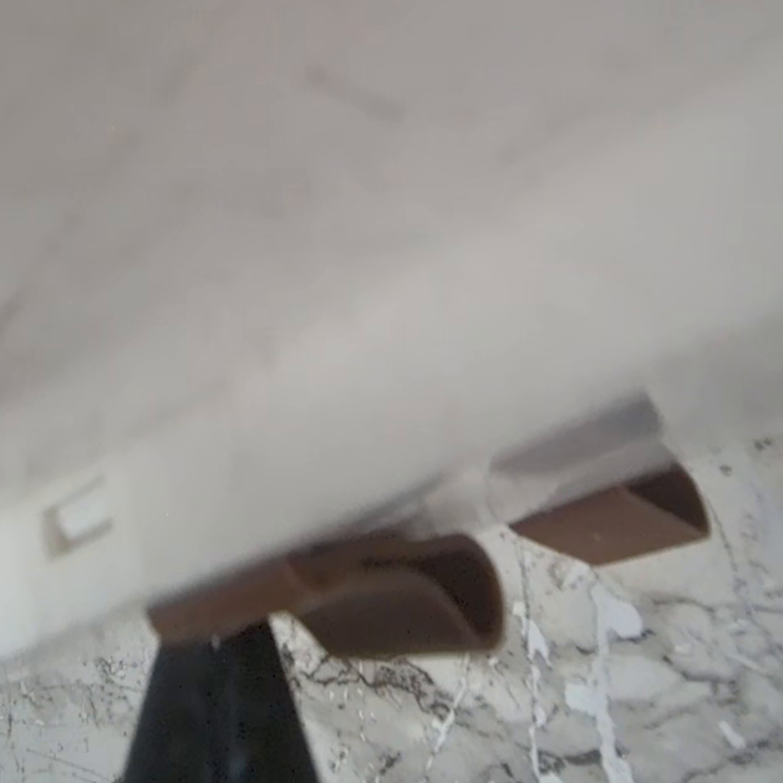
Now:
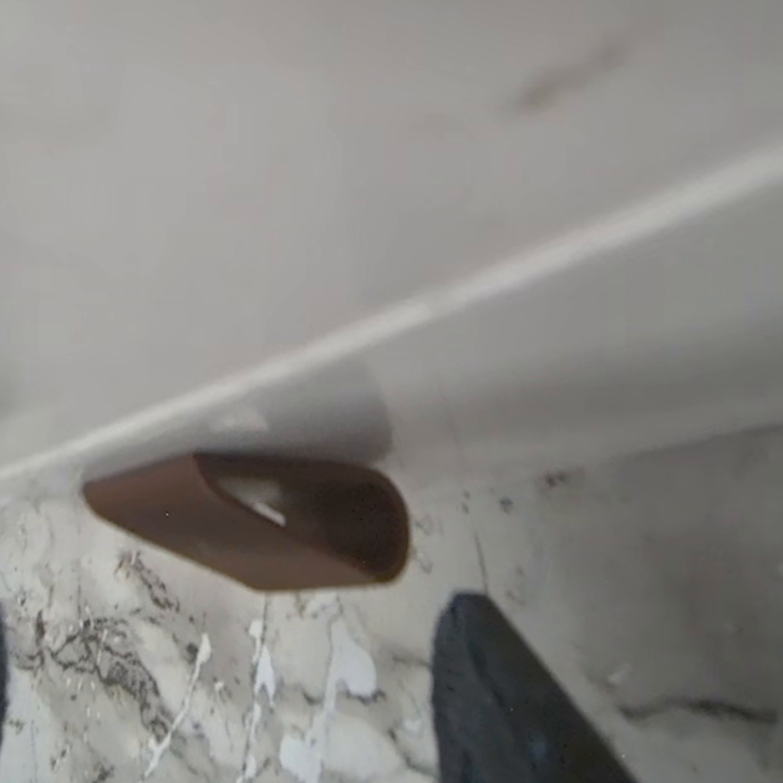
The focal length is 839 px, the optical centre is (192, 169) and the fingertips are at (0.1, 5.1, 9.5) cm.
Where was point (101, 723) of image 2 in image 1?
[377, 721]
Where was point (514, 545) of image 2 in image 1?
[739, 498]
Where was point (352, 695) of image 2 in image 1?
[623, 638]
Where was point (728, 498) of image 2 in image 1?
out of view
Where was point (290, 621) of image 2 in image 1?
[551, 596]
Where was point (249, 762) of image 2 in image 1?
[538, 713]
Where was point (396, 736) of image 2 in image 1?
[670, 659]
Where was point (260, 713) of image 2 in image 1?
[539, 673]
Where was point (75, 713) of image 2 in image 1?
[346, 719]
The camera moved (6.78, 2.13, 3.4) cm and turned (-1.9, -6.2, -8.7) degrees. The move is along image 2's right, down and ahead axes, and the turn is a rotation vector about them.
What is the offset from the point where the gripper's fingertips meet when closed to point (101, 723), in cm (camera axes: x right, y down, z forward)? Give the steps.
Same point in image 1: (377, 721)
Lens distortion: small
With the camera's turn undone = (377, 721) rotated by (1.9, 6.2, 8.7) degrees = (384, 723)
Parallax in x = 384 - 101 = 283 px
Pixels from centre = 384 - 192 = 192 px
Depth = (focal length * move right - pixels from centre * move ahead) / parallax = (839 * 6.78 - 192 * 3.4) / 283 = (5688.42 - 652.8) / 283 = 5035.62 / 283 = 17.8 cm
Right of the camera: about -1.9 cm
Down from the camera: about 11.0 cm
From the fingertips = (right, down, depth) - fingertips = (-1.9, 11.0, 17.8) - (0.1, 5.1, 9.5) = (-2.0, 5.9, 8.3) cm
Would the fingertips close on that exact spot? no
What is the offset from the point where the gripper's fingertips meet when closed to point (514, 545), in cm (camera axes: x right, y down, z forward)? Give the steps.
Same point in image 1: (739, 498)
Lens distortion: small
With the camera's turn undone = (739, 498) rotated by (1.9, 6.2, 8.7) degrees = (809, 581)
Parallax in x = 809 - 514 = 295 px
Pixels from centre = 809 - 192 = 617 px
Depth = (focal length * move right - pixels from centre * move ahead) / parallax = (839 * 6.78 - 617 * 3.4) / 295 = (5688.42 - 2097.8) / 295 = 3590.62 / 295 = 12.2 cm
Right of the camera: about 4.7 cm
Down from the camera: about 5.1 cm
From the fingertips = (right, down, depth) - fingertips = (4.7, 5.1, 12.2) - (0.1, 5.1, 9.5) = (4.6, 0.0, 2.7) cm
Would the fingertips close on that exact spot? no
